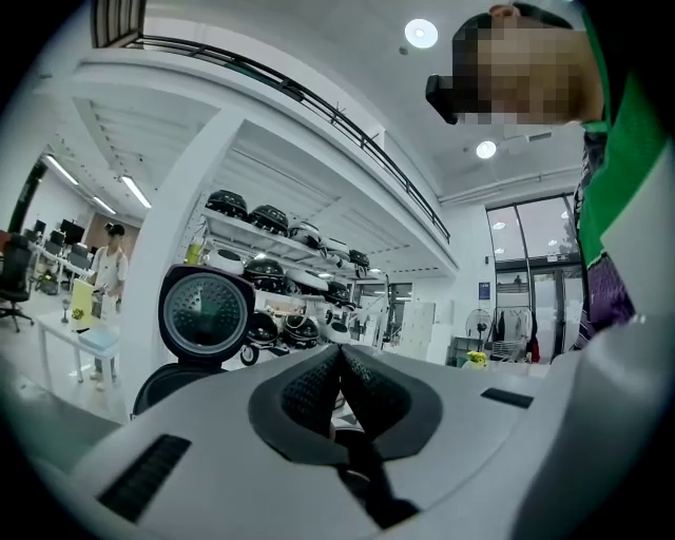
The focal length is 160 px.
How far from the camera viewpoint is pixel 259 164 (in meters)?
1.64

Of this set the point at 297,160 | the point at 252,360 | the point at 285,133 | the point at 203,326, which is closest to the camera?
the point at 203,326

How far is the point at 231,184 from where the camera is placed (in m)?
2.03

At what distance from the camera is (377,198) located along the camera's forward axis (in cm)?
174.9

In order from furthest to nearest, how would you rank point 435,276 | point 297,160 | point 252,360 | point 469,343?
point 435,276 → point 469,343 → point 297,160 → point 252,360

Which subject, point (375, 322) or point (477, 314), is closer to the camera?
point (477, 314)

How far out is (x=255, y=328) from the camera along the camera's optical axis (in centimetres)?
106.5

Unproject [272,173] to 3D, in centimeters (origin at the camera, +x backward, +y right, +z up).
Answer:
(-180.9, -85.1, 122.8)

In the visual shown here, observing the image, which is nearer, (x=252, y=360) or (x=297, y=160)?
(x=252, y=360)

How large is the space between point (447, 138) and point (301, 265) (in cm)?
473.0

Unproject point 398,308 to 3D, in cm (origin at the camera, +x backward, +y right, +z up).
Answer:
(-535.5, 211.9, -144.1)

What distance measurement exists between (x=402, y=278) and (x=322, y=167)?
4807mm

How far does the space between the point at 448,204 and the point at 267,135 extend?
5400 mm

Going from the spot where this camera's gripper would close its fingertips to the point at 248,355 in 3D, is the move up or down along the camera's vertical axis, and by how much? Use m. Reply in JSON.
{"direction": "down", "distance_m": 0.511}

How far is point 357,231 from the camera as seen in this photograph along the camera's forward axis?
3.10m

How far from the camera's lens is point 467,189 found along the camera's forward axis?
3.73 meters

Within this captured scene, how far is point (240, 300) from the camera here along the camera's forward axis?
16.43 inches

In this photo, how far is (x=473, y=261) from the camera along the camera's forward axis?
3578mm

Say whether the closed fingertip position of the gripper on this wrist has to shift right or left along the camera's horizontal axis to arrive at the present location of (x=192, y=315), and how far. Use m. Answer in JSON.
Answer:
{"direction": "left", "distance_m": 0.407}

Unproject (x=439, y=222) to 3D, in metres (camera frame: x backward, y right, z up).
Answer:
(-3.760, 2.695, 1.228)

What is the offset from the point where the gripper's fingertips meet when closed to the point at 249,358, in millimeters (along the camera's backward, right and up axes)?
(-740, -567, -516)

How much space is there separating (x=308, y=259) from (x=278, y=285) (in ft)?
2.04

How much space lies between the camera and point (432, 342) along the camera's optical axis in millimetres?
3515

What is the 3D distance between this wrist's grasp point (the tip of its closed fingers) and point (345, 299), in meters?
1.38

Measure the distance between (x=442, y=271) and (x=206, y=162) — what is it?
4888mm

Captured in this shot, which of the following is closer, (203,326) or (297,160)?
(203,326)

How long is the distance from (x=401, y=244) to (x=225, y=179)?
3.45m
